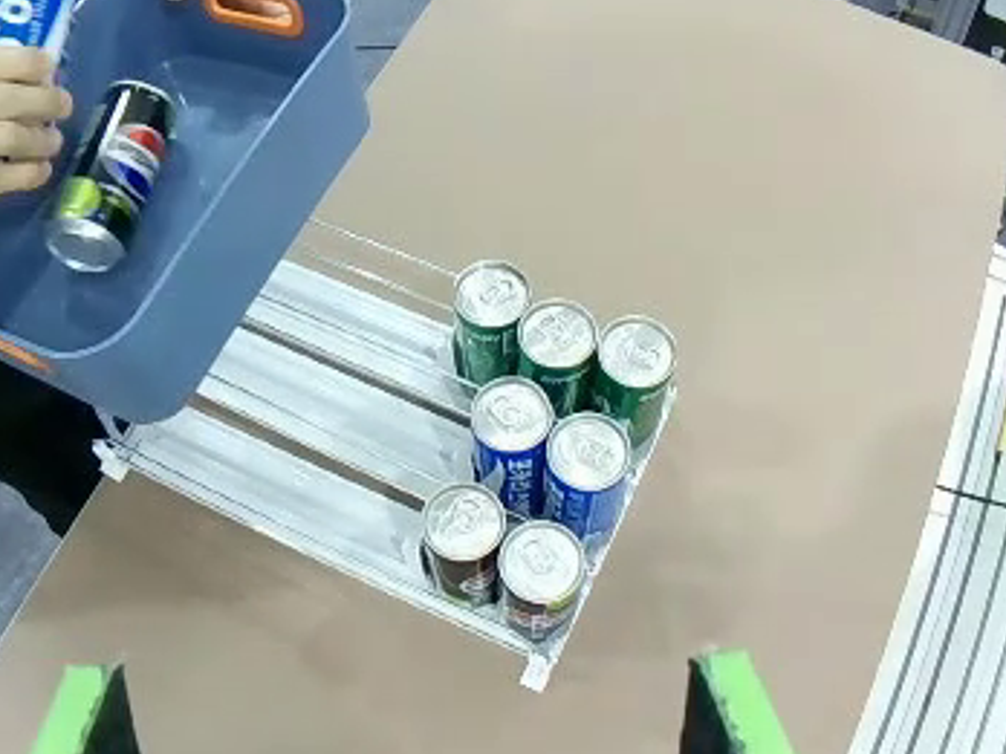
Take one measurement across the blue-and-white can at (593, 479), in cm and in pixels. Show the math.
Actual size ≈ 4.8 cm
Endpoints: (549, 477), (626, 481)
Size in pixels = √((626 - 549)² + (481 - 477)²) = 77 px
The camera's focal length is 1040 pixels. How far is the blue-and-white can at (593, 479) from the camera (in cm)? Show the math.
Distance = focal length · actual size / size in pixels = 1040 · 4.8 / 77 = 64.8 cm
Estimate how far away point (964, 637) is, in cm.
80.2
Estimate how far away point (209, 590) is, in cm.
74.7
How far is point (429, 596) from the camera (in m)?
0.721
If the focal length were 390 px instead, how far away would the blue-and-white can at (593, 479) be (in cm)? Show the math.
Distance = focal length · actual size / size in pixels = 390 · 4.8 / 77 = 24.3 cm
